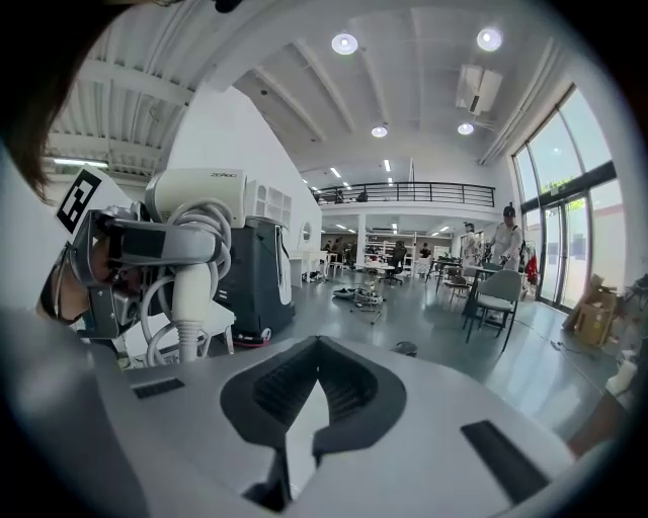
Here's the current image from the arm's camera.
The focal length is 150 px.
What's the spatial distance between the point at column 286, row 172 and the dryer at column 197, row 192?
a. 6.38 meters b. 3.35 meters
-> b. 3.35 meters
In this image, which is closer: the dryer at column 197, row 192 or the point at column 433, row 293?
a. the point at column 433, row 293 b. the dryer at column 197, row 192
-> b. the dryer at column 197, row 192
How far is the point at column 433, row 293 from the point at column 418, row 207?
a. 1.49 meters b. 6.28 meters c. 3.06 meters d. 0.72 meters
-> c. 3.06 meters
Which object has the greater depth, the point at column 250, row 230 or the point at column 315, row 285?
a. the point at column 315, row 285 b. the point at column 250, row 230
-> a. the point at column 315, row 285
Range to the point at column 418, row 207?
a. 4.48 meters b. 9.94 meters c. 6.67 meters d. 3.00 meters
-> a. 4.48 meters
Say how far the point at column 315, row 285 is from the point at column 362, row 336.
a. 0.90 meters b. 1.30 meters c. 1.88 meters
-> c. 1.88 meters
Depth of the point at column 362, row 336 from the viewer?
a. 1.00 meters b. 2.77 meters c. 1.41 meters d. 1.97 meters
-> c. 1.41 meters
I'd like the distance from the camera to the point at column 286, row 172.
a. 1.49 meters b. 2.88 meters
-> b. 2.88 meters
